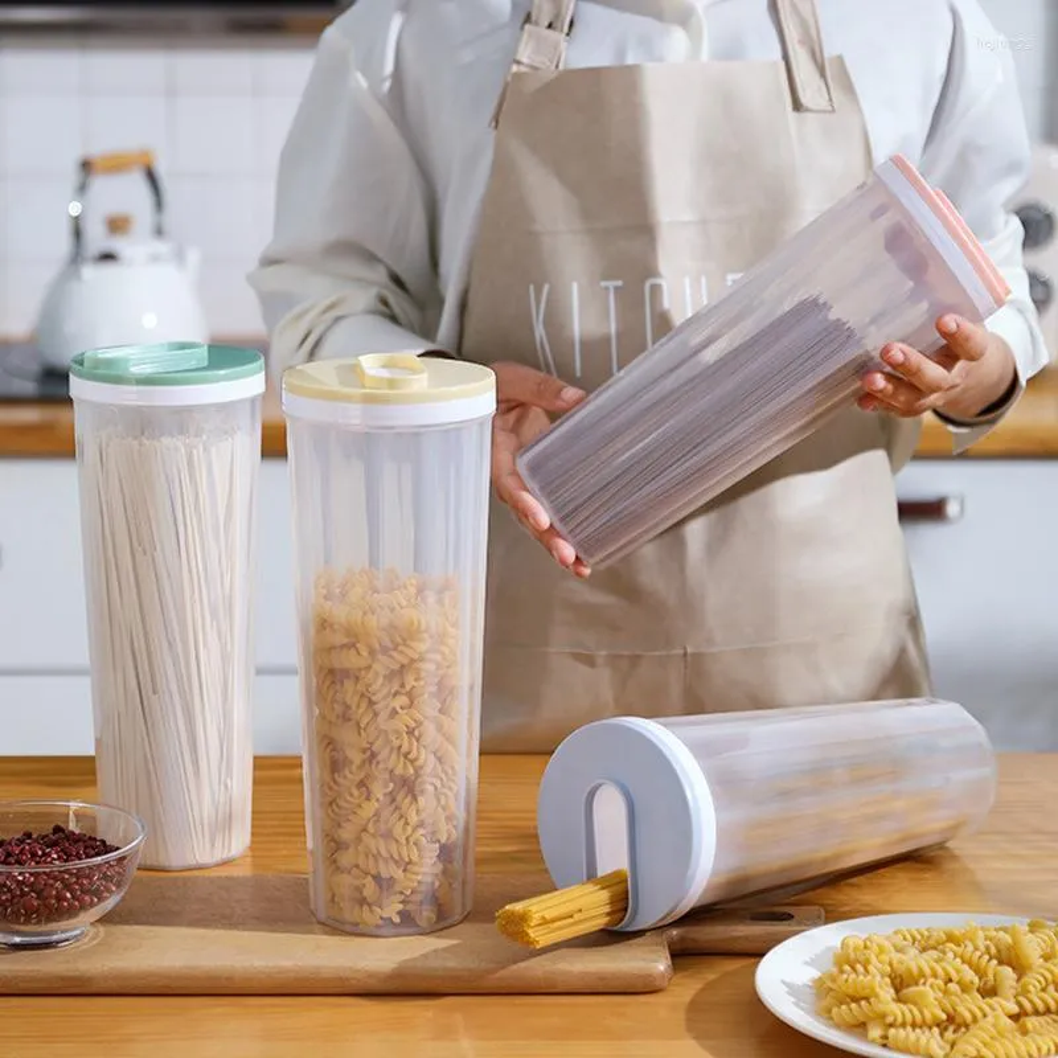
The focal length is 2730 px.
> real length of the clear plastic storage container @ [390, 632], in feet? Roughly is fine.
1 foot
> What is the length of the container with pink lid @ [761, 363] at its widest or tallest, whichever is longer, in feet? Roughly is fine.
1 foot
> Find the depth of the green plastic lid @ [167, 364]. Use feet. Roughly is fine.
5 feet
> Tell me if the container with pink lid @ [761, 363] would slide into a 0.6 feet opening without touching the sides.
yes
> Is the clear plastic storage container @ [390, 632] more than 0.2 feet in width?
yes
